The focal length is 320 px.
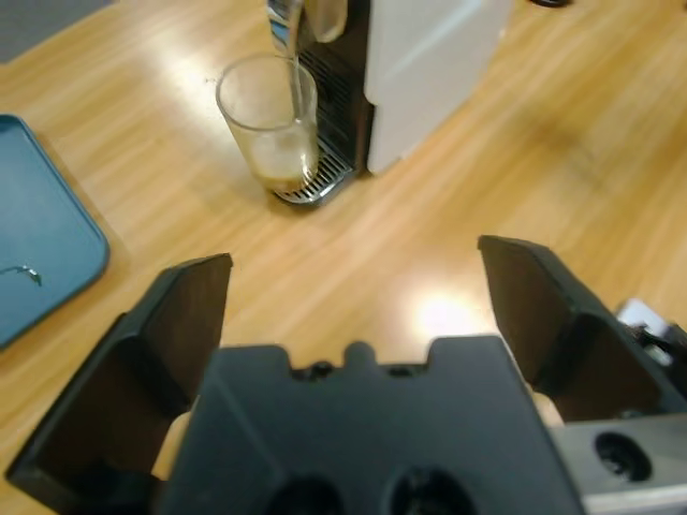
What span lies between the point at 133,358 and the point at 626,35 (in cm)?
71.1

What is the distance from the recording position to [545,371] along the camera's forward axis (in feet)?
0.27

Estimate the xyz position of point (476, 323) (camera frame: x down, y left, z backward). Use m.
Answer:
(0.043, -0.119, -0.303)

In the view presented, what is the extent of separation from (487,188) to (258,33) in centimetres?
34.1

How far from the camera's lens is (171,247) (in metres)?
0.30

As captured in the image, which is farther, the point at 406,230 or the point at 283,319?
the point at 406,230

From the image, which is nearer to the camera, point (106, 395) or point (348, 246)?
point (106, 395)

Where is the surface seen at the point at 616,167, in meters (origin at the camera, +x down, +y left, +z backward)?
(-0.131, -0.316, -0.374)

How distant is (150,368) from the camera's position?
7.5cm

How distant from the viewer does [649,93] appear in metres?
0.42

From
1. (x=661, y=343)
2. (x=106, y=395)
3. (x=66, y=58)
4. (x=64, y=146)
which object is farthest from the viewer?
(x=66, y=58)

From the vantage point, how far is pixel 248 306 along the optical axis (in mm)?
293

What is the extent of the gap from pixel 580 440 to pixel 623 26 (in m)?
0.70

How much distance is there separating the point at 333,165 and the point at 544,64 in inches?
13.40

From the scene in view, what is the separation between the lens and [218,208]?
0.32 meters

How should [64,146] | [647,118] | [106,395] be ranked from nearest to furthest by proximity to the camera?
[106,395]
[64,146]
[647,118]

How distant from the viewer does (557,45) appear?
0.43 m

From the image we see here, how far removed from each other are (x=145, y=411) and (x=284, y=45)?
0.23m

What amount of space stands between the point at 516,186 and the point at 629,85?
0.26 metres

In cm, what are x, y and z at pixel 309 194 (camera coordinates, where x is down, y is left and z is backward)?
(-8.0, 4.0, -30.6)

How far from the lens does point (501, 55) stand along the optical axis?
417 mm

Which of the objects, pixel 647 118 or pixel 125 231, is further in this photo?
pixel 647 118

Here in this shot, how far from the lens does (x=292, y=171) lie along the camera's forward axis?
278 millimetres
